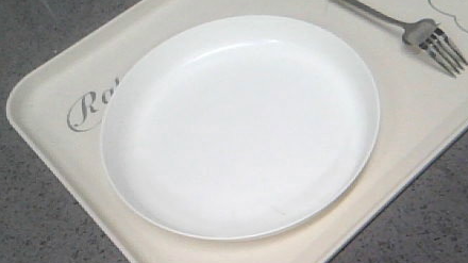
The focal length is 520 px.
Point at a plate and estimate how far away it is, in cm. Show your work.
Position in the image: (241, 127)
Endpoints: (102, 128), (378, 128)
Size in pixels = 378 - 102 = 276 px
True size: about 18.6 cm
Depth = focal length * true size / size in pixels = 520 * 18.6 / 276 = 35.0 cm
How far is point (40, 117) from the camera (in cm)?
38.7
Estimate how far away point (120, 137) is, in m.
0.36
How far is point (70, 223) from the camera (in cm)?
33.9
